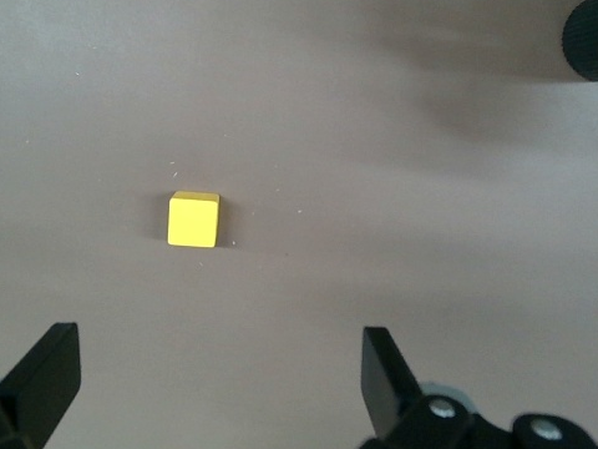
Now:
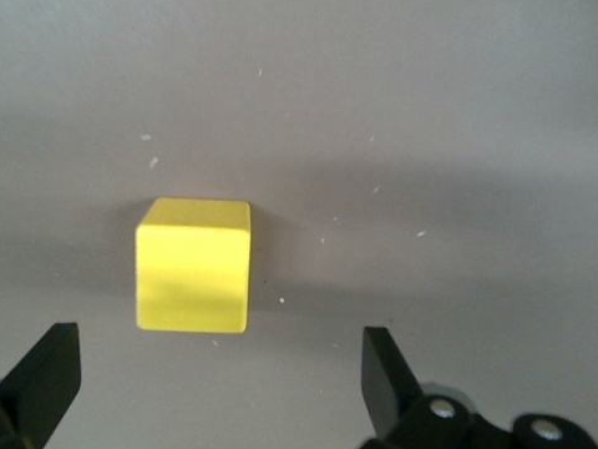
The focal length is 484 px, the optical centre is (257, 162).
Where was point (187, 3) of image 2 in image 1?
[194, 107]
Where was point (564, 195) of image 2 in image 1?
[365, 195]
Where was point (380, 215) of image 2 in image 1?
[280, 203]
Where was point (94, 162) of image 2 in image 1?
[149, 176]
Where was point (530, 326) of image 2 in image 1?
[353, 259]
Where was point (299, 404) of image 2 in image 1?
[243, 297]
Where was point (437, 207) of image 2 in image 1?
[306, 200]
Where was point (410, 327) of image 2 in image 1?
[296, 258]
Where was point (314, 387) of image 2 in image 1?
[250, 288]
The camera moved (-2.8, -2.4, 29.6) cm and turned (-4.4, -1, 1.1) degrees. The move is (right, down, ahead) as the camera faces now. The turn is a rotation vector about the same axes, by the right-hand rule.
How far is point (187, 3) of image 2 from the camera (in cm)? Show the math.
Same point in image 1: (194, 107)
Lens distortion: small
With the camera's turn undone = (194, 107) rotated by (4.4, 1, -1.1) degrees = (200, 70)
Parallax in y = 70 - 3 = 67 px
Pixels from centre = 70 - 162 = -92 px
Depth = (focal length × move down - pixels from centre × move ahead) / parallax = (484 × (-2.4) - (-92) × 29.6) / 67 = (-1161.6 - (-2723.2)) / 67 = 1561.6 / 67 = 23.3 cm
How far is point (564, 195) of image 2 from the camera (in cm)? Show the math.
Same point in image 1: (365, 195)
Lens distortion: small
With the camera's turn undone = (365, 195) rotated by (4.4, 1, -1.1) degrees = (374, 156)
Parallax in x = 374 - 564 = -190 px
Pixels from centre = 374 - 257 = 117 px
Depth = (focal length × move right - pixels from centre × move ahead) / parallax = (484 × (-2.8) - 117 × 29.6) / (-190) = (-1355.2 - 3463.2) / (-190) = -4818.4 / (-190) = 25.4 cm
